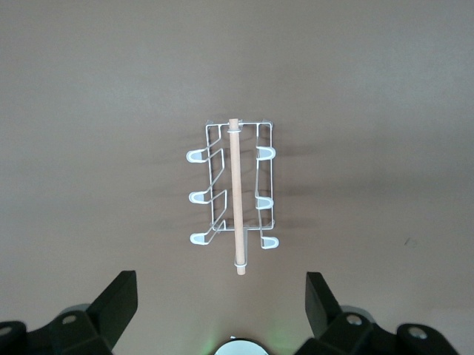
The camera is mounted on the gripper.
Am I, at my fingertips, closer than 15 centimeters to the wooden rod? No
